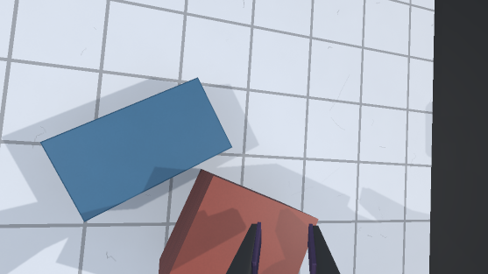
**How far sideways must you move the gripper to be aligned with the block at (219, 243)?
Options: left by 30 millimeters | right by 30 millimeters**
left by 30 millimeters

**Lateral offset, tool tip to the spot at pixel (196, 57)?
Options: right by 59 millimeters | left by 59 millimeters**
left by 59 millimeters

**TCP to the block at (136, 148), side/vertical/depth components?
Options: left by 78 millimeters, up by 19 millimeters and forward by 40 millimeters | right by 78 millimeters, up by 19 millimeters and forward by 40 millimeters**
left by 78 millimeters, up by 19 millimeters and forward by 40 millimeters

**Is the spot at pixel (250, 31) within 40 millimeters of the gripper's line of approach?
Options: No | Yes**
No

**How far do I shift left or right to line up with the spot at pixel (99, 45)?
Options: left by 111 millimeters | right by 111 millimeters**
left by 111 millimeters

